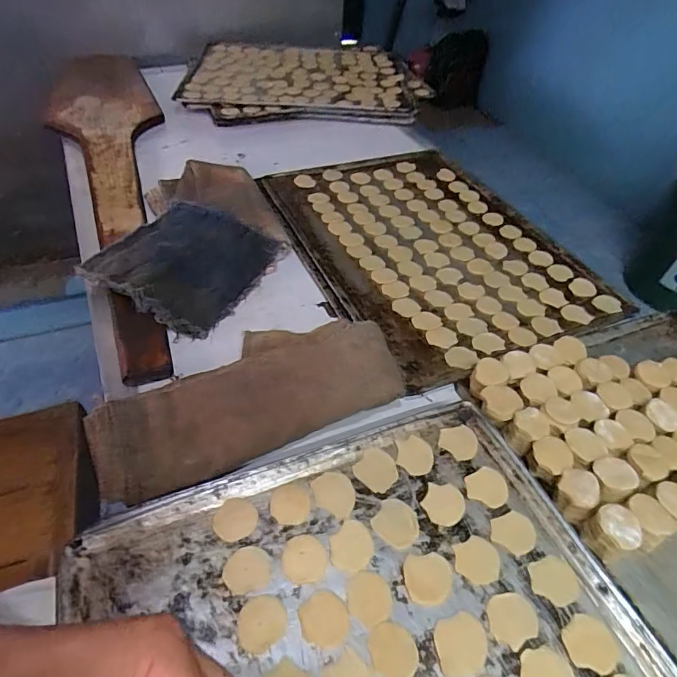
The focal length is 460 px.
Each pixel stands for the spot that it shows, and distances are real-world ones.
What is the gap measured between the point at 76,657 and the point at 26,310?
139.1cm

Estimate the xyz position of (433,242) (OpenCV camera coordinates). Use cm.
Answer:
(13.2, -13.3, 64.0)

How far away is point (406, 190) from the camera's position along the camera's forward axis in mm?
732

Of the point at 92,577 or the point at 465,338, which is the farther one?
the point at 465,338

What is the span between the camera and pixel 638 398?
17.42 inches

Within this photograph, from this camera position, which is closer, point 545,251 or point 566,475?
point 566,475

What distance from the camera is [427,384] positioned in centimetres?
46.3

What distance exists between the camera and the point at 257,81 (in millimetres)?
929

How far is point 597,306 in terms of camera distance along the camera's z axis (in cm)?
56.3

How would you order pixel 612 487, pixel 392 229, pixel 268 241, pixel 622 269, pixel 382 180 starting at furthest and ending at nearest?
1. pixel 622 269
2. pixel 382 180
3. pixel 392 229
4. pixel 268 241
5. pixel 612 487

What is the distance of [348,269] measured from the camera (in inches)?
23.23

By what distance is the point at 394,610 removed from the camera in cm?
30.1

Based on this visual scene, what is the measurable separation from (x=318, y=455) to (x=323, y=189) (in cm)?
47.6

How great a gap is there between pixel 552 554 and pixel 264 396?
25.7cm

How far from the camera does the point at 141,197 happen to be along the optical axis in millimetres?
652

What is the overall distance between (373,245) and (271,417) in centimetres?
30.7

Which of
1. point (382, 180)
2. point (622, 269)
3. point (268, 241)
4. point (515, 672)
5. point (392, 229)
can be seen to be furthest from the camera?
point (622, 269)

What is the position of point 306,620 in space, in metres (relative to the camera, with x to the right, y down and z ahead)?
(-0.020, 0.179, 0.293)

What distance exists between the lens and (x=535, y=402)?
432mm

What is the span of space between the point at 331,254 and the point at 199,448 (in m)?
0.32

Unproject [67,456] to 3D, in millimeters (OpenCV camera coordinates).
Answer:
(-590, 256, 1005)

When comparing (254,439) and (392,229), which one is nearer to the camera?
(254,439)

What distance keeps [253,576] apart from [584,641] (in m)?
0.21
